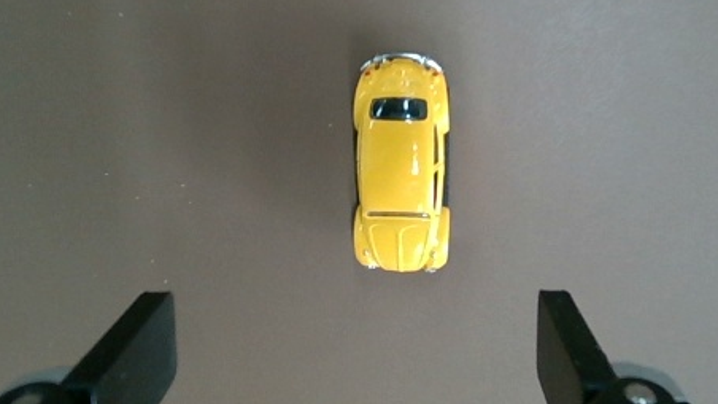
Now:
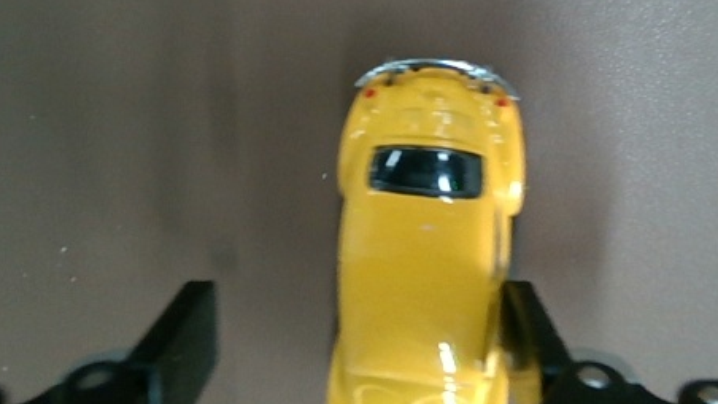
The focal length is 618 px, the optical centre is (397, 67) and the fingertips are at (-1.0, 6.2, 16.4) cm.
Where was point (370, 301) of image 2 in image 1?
[374, 177]
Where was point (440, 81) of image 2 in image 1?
[404, 65]
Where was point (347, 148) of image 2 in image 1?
[357, 103]
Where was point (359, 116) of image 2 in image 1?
[363, 86]
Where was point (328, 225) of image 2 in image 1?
[338, 154]
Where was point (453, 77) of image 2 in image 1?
[410, 62]
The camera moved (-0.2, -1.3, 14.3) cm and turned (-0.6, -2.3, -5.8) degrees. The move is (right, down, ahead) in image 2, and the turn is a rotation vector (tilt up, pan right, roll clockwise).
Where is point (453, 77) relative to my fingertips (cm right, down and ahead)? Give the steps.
Match in image 1: (410, 62)
Lens distortion: too large to triangulate
Depth ≈ 14.8 cm
Right of the camera = (x - centre x) · depth / focal length = (453 - 397) · 14.8 / 618 = 1.3 cm
Down from the camera = (y - centre y) · depth / focal length = (77 - 67) · 14.8 / 618 = 0.2 cm
Offset = (right, down, depth) - fingertips = (1.3, 0.2, 14.8) - (-1.0, 6.2, 16.4) = (2.3, -6.0, -1.6) cm
Between the fingers? no
